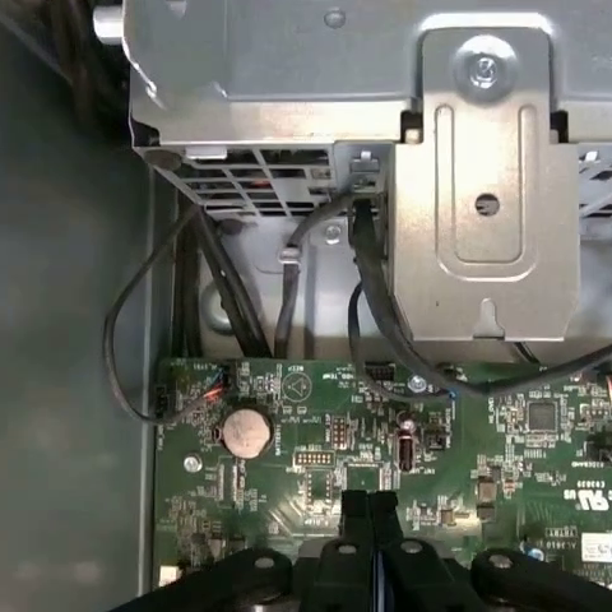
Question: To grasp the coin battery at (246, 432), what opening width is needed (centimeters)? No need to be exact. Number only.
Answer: 2

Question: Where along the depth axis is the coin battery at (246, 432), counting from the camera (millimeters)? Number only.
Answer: 208

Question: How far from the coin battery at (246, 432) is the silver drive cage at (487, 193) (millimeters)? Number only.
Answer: 134

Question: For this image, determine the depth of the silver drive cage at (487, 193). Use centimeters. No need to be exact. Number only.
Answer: 13

